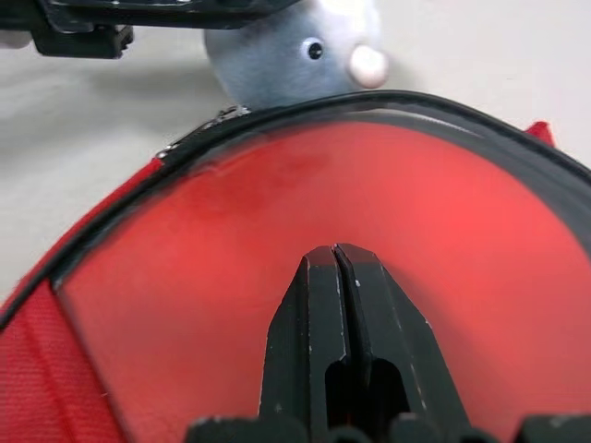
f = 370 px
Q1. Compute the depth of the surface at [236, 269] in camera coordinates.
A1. 11.0 centimeters

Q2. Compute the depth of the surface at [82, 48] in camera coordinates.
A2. 13.1 centimeters

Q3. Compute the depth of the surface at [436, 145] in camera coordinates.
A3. 13.6 centimeters

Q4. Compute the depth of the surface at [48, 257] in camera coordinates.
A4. 10.8 centimeters

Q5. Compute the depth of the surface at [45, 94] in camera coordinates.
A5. 19.2 centimeters

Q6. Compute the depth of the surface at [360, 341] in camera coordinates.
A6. 6.4 centimeters

